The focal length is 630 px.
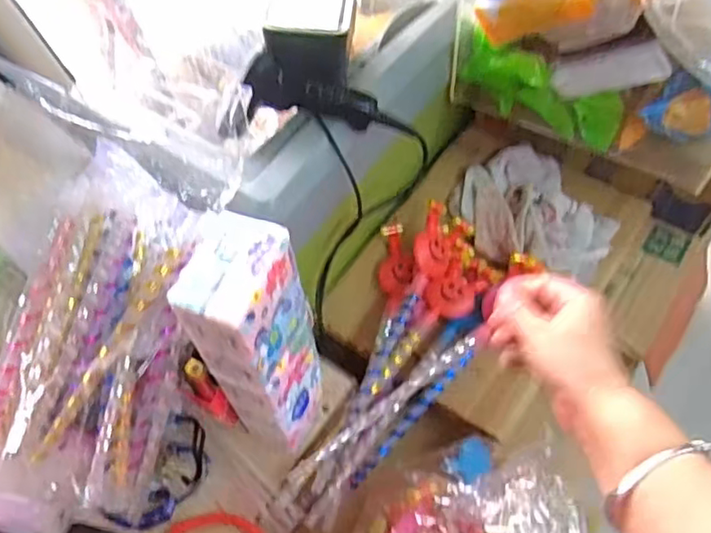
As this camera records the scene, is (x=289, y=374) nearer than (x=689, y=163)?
Yes

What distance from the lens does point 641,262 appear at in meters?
0.806

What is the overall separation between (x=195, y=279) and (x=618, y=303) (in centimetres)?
56.0

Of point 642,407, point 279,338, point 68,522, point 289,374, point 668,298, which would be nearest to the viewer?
point 642,407

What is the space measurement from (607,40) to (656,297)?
12.32 inches

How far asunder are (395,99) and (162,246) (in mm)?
311

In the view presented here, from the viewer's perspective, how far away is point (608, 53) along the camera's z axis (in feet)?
2.162

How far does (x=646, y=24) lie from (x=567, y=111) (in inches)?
5.53

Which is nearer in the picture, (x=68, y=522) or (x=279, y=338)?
(x=279, y=338)

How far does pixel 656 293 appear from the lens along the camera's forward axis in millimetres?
775

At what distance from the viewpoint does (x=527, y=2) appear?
639 mm

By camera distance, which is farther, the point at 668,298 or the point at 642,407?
the point at 668,298

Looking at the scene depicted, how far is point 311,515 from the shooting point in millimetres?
603

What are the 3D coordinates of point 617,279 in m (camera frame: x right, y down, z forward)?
(0.320, 0.016, 0.787)

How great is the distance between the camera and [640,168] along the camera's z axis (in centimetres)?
78.7

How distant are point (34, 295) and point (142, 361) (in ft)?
0.348

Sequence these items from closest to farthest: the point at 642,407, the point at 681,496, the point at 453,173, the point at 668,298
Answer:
the point at 681,496 < the point at 642,407 < the point at 668,298 < the point at 453,173

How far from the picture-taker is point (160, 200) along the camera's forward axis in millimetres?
547

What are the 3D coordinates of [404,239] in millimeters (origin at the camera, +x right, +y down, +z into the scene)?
(62, -35, 818)

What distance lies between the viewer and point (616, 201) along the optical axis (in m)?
0.848

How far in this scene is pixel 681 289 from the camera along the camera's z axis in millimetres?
794

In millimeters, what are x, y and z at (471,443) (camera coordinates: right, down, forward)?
(119, 183, 656)

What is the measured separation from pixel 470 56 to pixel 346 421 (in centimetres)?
44.9
